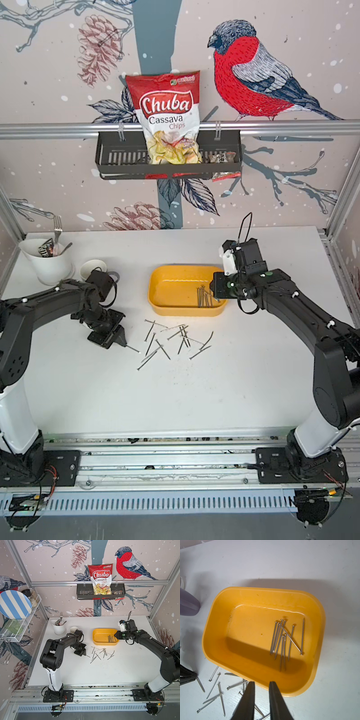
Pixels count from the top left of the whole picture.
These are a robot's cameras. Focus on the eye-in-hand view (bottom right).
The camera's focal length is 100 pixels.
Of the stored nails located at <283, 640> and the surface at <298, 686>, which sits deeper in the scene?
That's the stored nails located at <283, 640>.
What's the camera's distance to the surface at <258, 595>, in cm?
I'd estimate 22.0 cm.
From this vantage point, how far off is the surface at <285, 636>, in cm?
Maybe 23.0 cm.
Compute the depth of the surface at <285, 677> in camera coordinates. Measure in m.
The depth is 0.214 m.
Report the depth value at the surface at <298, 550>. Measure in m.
The surface at <298, 550> sits about 0.267 m away.
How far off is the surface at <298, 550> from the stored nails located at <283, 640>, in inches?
Approximately 8.6 in.
